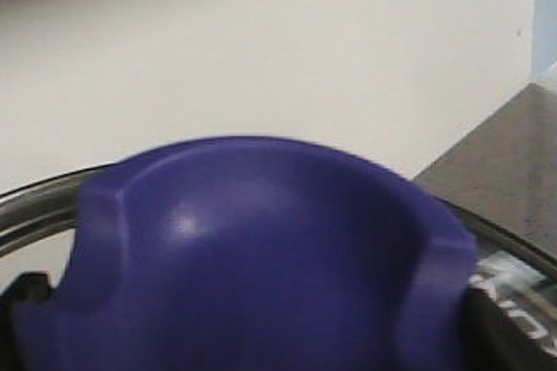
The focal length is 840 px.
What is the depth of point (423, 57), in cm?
67.9
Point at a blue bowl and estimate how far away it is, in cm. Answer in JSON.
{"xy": [244, 339], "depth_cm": 10.8}
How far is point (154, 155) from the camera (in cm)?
12.3
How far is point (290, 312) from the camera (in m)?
0.111
